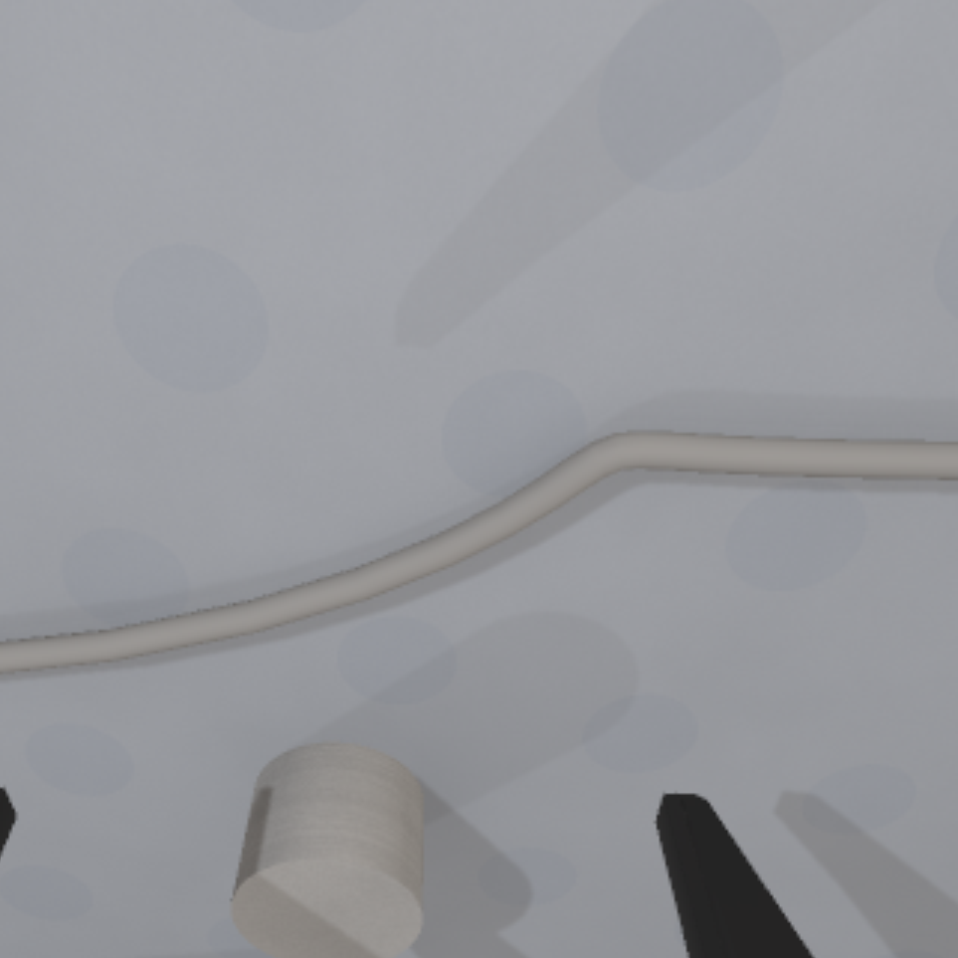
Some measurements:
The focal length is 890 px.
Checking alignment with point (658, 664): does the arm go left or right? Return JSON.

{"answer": "right"}

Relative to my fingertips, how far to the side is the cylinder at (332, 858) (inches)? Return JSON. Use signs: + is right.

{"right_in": -0.1}

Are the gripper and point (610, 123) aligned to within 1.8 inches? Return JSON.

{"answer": false}

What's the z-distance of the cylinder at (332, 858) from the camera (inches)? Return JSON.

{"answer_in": 5.9}

